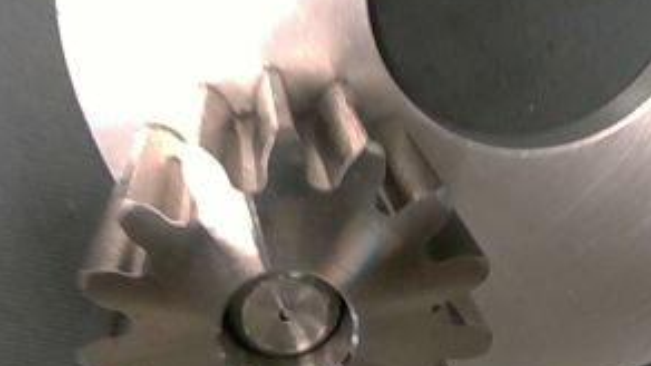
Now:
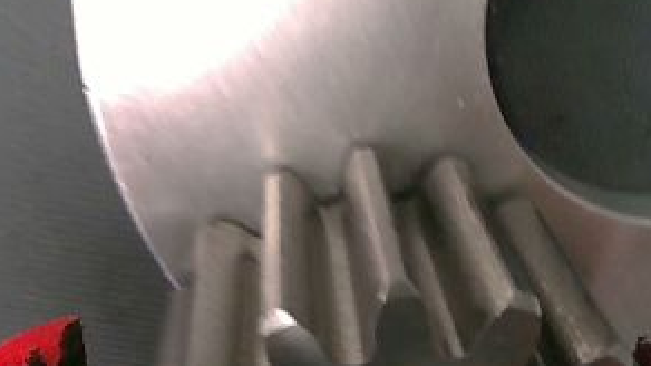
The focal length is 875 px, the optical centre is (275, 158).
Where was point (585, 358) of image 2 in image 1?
[418, 197]
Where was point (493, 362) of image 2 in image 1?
[353, 199]
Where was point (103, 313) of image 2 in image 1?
[55, 216]
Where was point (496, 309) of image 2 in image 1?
[353, 152]
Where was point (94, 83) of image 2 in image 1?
[66, 8]
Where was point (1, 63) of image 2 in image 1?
out of view
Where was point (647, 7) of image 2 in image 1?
out of view
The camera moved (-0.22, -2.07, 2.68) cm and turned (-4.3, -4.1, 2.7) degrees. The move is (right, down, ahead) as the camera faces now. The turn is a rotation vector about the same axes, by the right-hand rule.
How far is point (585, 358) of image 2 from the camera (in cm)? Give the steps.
In image 1: (418, 197)
Lens distortion: small
Corrected for the turn = (418, 197) rotated by (4.3, 4.1, -2.7) degrees = (483, 123)
Disparity in y = 123 - 358 = -235 px
Pixels from centre = 123 - 158 = -35 px
Depth = (focal length * move down - pixels from centre * move ahead) / disparity = (875 * (-2.07) - (-35) * 2.68) / (-235) = (-1811.25 - (-93.8)) / (-235) = -1717.45 / (-235) = 7.3 cm
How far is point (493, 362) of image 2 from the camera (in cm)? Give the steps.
In image 1: (353, 199)
Lens distortion: small
Corrected for the turn = (353, 199) rotated by (4.3, 4.1, -2.7) degrees = (417, 128)
Disparity in y = 128 - 362 = -234 px
Pixels from centre = 128 - 158 = -30 px
Depth = (focal length * move down - pixels from centre * move ahead) / disparity = (875 * (-2.07) - (-30) * 2.68) / (-234) = (-1811.25 - (-80.4)) / (-234) = -1730.85 / (-234) = 7.4 cm
